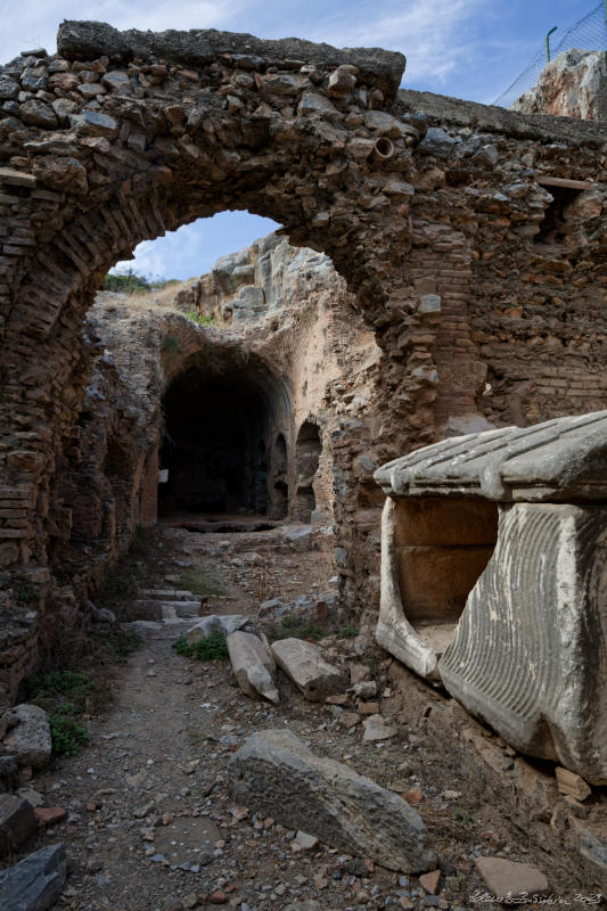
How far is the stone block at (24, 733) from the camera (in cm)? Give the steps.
Endpoints: (28, 704), (28, 767)
True span ≈ 35.1 cm
Span in the image = 767 − 704 = 63 px
Focal length ≈ 530 px
Distance from the camera = focal length × true span / span in the image = 530 × 35.1 / 63 = 295.3 cm
